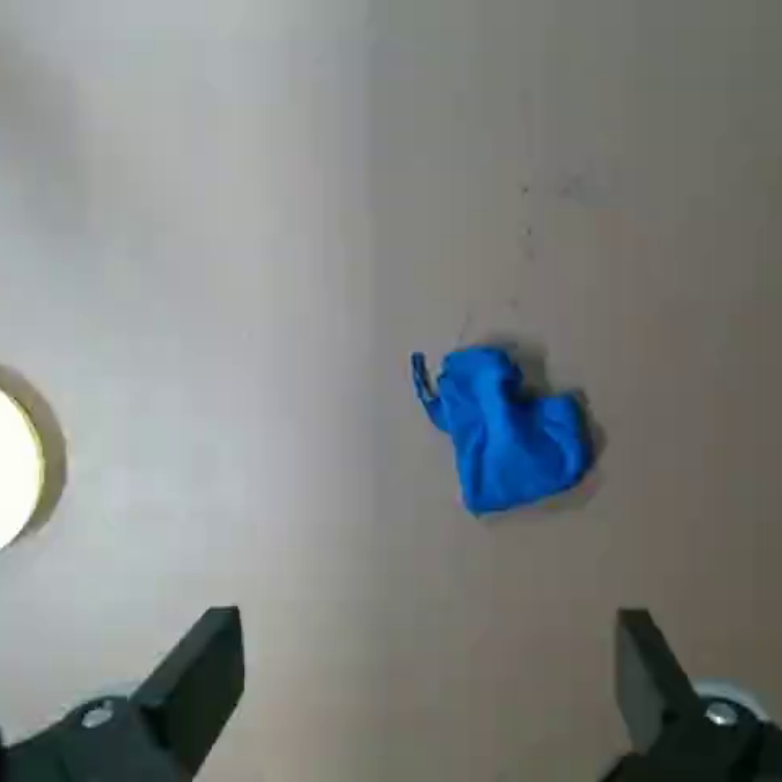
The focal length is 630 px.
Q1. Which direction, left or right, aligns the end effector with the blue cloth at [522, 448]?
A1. Right

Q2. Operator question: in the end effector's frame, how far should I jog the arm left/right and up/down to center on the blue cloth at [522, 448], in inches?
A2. 2.1 in to the right, 1.4 in down

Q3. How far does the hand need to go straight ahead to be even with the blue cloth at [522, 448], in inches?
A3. 14.7 in

